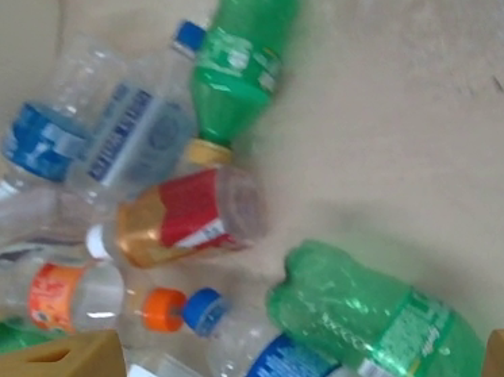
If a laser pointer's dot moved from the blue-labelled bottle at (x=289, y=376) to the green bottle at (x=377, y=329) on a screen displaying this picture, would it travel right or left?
right
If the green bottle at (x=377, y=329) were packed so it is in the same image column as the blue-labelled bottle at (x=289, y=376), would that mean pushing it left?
yes
